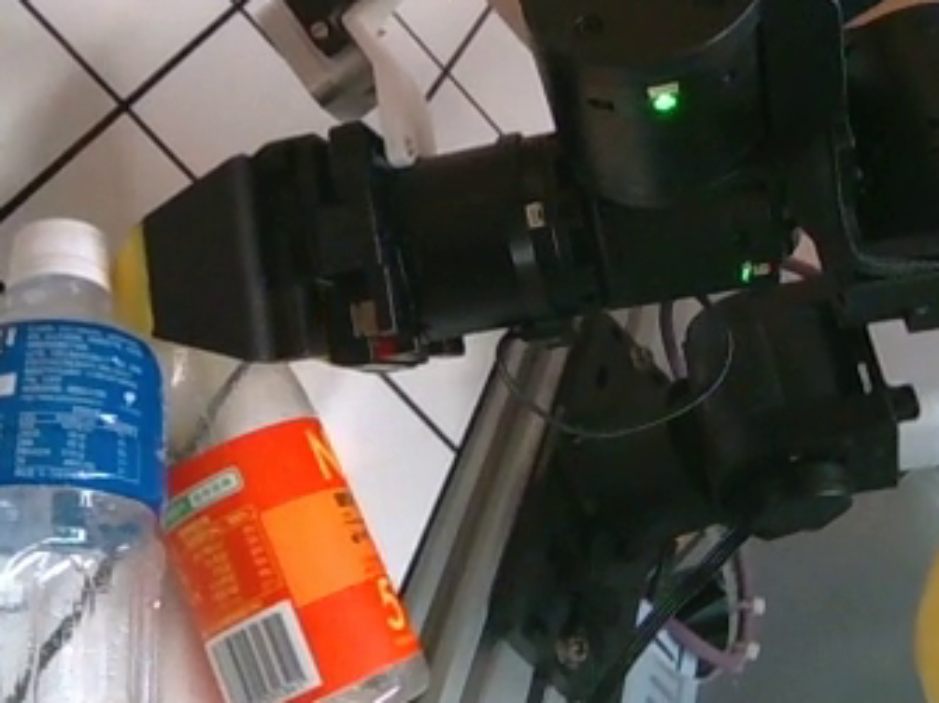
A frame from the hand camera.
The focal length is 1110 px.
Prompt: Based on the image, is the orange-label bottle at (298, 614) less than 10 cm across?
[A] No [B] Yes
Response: B

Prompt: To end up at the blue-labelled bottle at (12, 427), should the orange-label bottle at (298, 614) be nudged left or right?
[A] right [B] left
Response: B

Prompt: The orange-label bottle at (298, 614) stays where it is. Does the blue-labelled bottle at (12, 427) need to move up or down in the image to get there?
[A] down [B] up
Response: A

